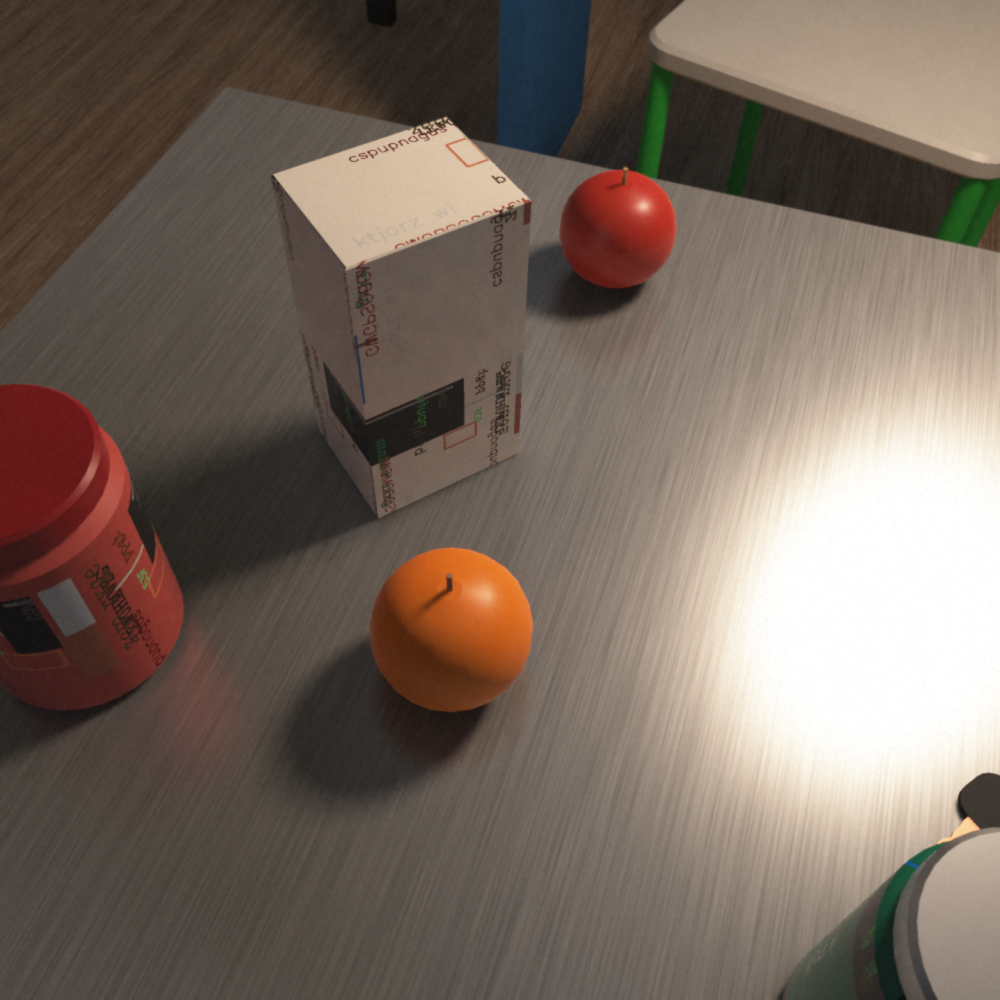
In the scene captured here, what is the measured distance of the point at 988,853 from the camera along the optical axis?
275 mm

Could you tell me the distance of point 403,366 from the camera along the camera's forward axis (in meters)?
0.434

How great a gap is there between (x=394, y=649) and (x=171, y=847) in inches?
4.72

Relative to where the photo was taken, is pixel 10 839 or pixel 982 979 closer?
pixel 982 979

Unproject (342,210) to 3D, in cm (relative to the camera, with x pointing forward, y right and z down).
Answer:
(39.8, -6.2, -11.4)

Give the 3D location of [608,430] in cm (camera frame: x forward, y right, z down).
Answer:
(54.3, 5.8, -3.7)

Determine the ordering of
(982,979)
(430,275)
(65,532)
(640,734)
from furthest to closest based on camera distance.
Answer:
(640,734) > (430,275) > (65,532) > (982,979)

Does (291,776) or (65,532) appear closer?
(65,532)

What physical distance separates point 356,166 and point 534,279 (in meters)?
0.215

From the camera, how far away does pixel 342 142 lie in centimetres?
69.7

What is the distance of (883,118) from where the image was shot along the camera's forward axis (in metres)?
1.083

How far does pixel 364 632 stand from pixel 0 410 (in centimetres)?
18.0

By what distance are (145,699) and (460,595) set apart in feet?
0.505

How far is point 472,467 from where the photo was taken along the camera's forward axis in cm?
51.8

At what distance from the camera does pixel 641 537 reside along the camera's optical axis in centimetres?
50.1

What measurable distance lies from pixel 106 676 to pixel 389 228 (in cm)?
21.9

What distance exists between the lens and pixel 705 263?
0.627 m

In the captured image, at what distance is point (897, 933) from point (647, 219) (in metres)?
0.402

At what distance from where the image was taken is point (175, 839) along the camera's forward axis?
1.336ft

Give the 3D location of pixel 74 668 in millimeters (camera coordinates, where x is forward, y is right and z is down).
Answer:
(409, -173, 68)

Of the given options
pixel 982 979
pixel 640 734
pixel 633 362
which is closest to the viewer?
pixel 982 979

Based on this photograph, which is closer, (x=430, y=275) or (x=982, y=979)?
(x=982, y=979)

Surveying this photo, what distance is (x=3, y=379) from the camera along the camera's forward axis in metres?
0.557
